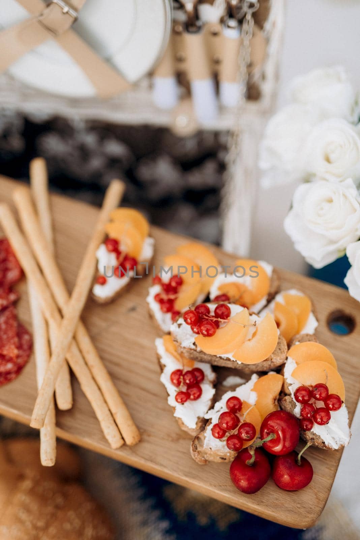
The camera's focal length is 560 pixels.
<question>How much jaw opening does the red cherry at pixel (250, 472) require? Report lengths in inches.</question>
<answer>Close to 0.9 inches.</answer>
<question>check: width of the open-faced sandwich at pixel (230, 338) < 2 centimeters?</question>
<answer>No</answer>
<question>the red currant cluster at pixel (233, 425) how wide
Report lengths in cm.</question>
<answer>Just about 2.4 centimeters.</answer>
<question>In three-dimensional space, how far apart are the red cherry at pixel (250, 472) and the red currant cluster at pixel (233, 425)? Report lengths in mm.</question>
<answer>28 millimeters or so.</answer>
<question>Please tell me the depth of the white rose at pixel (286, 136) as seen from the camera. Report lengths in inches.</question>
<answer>Roughly 14.6 inches.</answer>
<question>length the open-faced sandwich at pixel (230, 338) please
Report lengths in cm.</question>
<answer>Probably 6.9 centimeters.</answer>
